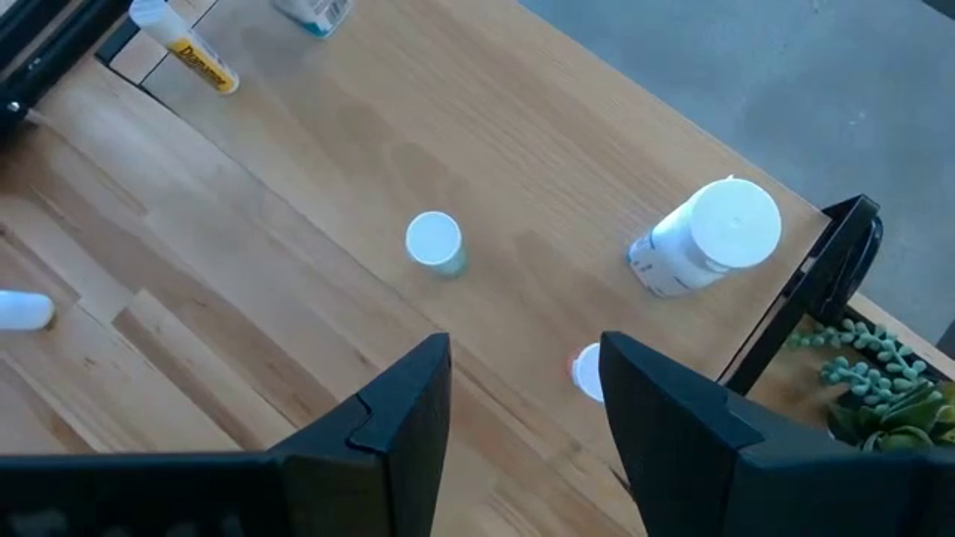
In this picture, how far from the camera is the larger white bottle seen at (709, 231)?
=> Depth: 204 millimetres.
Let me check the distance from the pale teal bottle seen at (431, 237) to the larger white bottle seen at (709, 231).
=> Approximately 123 millimetres.
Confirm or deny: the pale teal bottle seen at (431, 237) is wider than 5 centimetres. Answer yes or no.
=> No.
